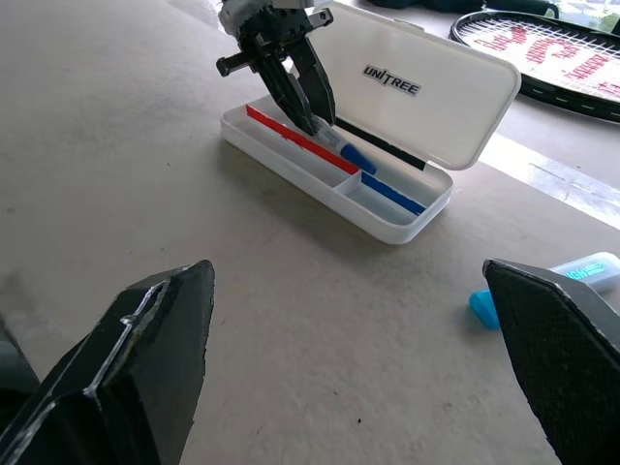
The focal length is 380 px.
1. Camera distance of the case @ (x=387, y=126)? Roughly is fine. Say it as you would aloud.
three hundred twenty-seven millimetres
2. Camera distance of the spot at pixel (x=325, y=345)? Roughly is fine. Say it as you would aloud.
two hundred eleven millimetres
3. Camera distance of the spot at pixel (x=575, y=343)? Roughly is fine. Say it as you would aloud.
sixty-six millimetres
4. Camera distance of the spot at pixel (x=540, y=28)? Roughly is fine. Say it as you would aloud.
five hundred sixty-two millimetres
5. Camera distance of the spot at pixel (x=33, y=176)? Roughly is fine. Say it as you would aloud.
two hundred ninety millimetres
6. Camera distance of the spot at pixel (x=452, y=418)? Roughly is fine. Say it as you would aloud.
one hundred eighty-seven millimetres
